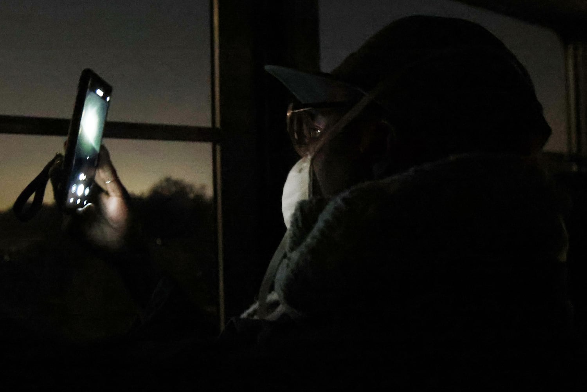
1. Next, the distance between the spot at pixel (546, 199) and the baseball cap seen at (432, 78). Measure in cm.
Somewhere around 16.1 cm.
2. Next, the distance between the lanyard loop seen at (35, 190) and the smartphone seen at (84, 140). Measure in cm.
Somewhere around 8.0 cm.
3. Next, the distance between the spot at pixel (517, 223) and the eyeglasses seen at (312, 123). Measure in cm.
Somewhere around 26.1 cm.
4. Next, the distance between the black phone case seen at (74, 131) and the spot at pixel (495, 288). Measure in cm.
Somewhere around 44.0 cm.
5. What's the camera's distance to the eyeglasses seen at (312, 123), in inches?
That's 40.2 in.
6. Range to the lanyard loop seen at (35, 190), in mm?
I'd estimate 1039 mm.
